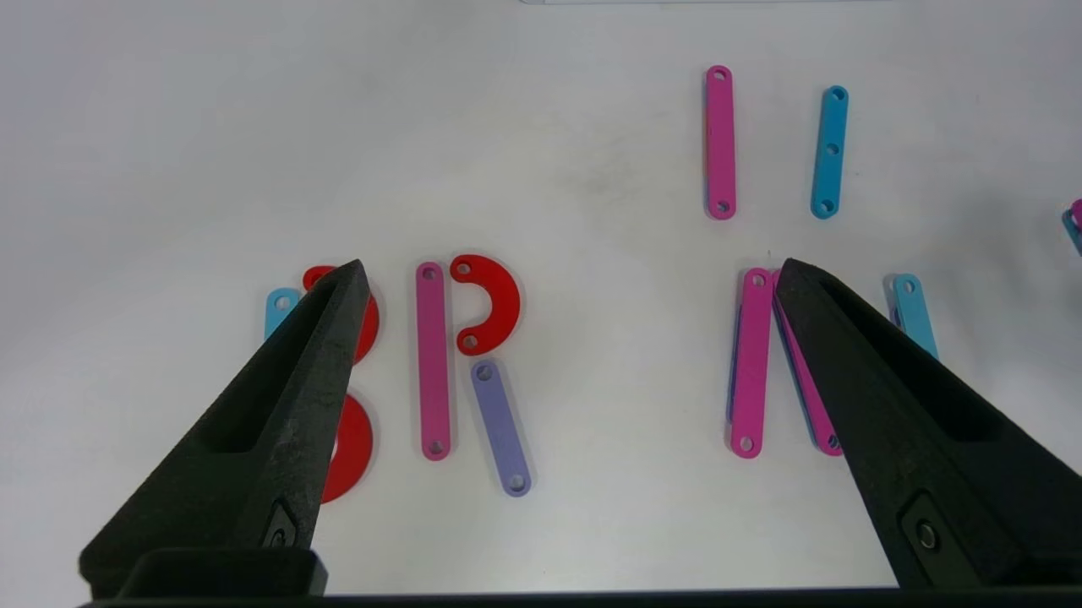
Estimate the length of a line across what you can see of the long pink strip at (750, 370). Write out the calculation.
Actual size ≈ 13.1 cm
Edge pixels: (744, 458), (759, 267)
Size in pixels = sqrt((759 - 744)^2 + (458 - 267)^2) = 192 px
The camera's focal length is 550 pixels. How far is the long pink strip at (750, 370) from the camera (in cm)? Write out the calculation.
Depth = focal length * actual size / size in pixels = 550 * 13.1 / 192 = 37.5 cm
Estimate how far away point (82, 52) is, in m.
0.401
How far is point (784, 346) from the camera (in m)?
0.380
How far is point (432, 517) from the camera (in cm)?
33.1
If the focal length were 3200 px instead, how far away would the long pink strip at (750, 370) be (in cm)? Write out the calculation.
Depth = focal length * actual size / size in pixels = 3200 * 13.1 / 192 = 218.3 cm
